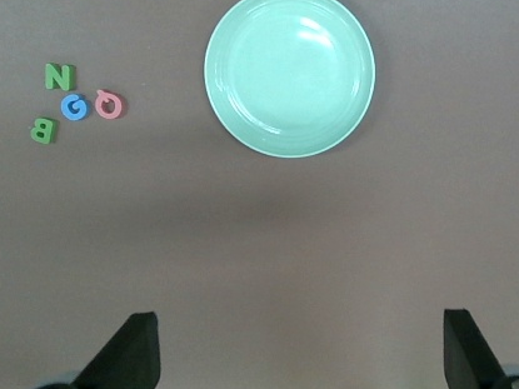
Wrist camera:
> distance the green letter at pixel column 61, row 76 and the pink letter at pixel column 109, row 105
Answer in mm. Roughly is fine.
65 millimetres
